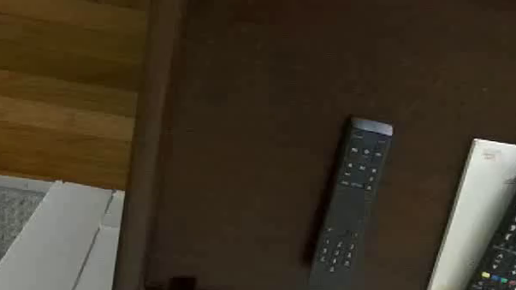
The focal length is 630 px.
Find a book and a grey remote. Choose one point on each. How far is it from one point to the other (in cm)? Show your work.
Book: at (471, 215), depth ≈ 66.2 cm
Grey remote: at (351, 202), depth ≈ 63.5 cm
Gap across the image ≈ 13.1 cm
Depth gap = 66.2 − 63.5 = 2.7 cm
Distance = √(gap across the image² + depth gap²) = √(13.1² + 2.7²) = 13.4 cm
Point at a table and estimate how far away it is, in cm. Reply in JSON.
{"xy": [241, 128], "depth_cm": 61.8}
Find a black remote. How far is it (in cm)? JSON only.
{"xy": [513, 244], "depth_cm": 65.0}
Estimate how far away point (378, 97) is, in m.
0.613
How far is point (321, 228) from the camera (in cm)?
64.7
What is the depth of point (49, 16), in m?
1.234
